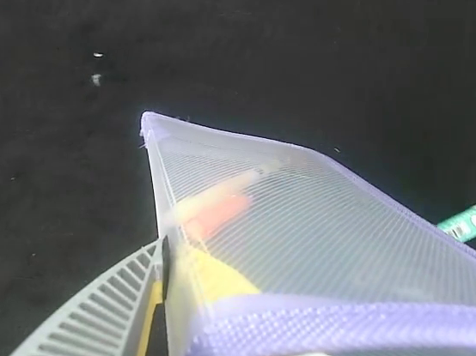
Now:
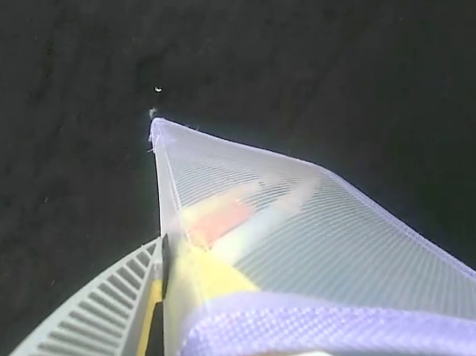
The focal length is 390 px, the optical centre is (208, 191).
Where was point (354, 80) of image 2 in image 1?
[299, 25]
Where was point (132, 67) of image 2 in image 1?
[79, 40]
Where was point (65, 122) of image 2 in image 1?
[22, 102]
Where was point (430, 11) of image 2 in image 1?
out of view
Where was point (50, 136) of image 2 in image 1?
[9, 118]
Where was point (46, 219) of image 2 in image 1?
[17, 198]
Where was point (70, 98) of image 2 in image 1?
[23, 78]
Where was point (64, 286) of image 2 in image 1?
[44, 259]
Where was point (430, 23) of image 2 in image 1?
out of view
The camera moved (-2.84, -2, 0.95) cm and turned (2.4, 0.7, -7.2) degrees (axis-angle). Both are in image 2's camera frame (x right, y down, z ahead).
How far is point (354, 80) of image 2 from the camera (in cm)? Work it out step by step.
In image 1: (299, 25)
Lens distortion: small
With the camera's turn undone = (299, 25) rotated by (-2.4, -0.7, 7.2) degrees = (311, 56)
Disparity in x = 311 - 354 = -43 px
Pixels from centre = 311 - 208 = 103 px
Depth = (focal length · move right - pixels from centre · move ahead) / disparity = (390 · (-2.84) - 103 · 0.95) / (-43) = (-1107.6 - 97.85) / (-43) = -1205.45 / (-43) = 28.0 cm
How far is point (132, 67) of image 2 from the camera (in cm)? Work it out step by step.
In image 1: (79, 40)
Lens distortion: small
With the camera's turn undone = (79, 40) rotated by (-2.4, -0.7, 7.2) degrees = (95, 43)
Disparity in x = 95 - 132 = -37 px
Pixels from centre = 95 - 208 = -113 px
Depth = (focal length · move right - pixels from centre · move ahead) / disparity = (390 · (-2.84) - (-113) · 0.95) / (-37) = (-1107.6 - (-107.35)) / (-37) = -1000.25 / (-37) = 27.0 cm
